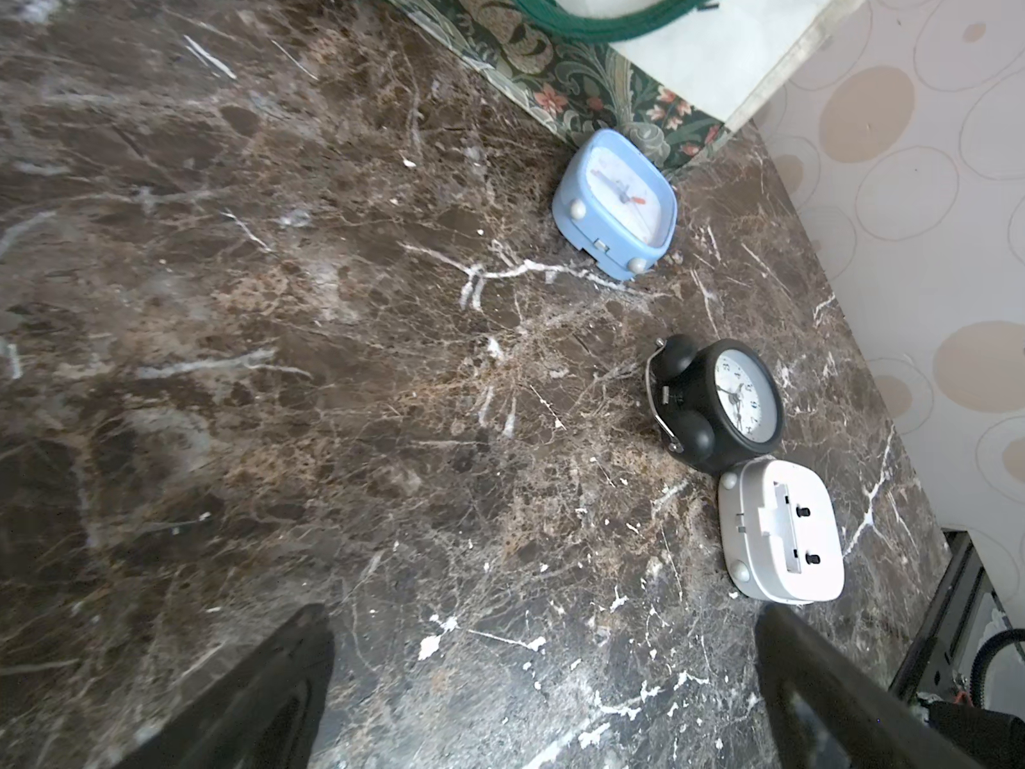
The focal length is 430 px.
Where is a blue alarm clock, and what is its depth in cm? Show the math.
Pixel: (616, 206)
Edges: (569, 163), (664, 253)
Span in the image = sqrt((664 - 569)**2 + (253 - 163)**2) = 131 px
Real span ~ 9.1 cm
Distance = focal length * real span / span in the image = 430 * 9.1 / 131 = 29.9 cm
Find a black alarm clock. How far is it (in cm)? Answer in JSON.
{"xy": [714, 398], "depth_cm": 28.3}
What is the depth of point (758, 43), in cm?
27.1
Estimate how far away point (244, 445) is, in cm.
17.9
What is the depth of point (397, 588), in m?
0.193
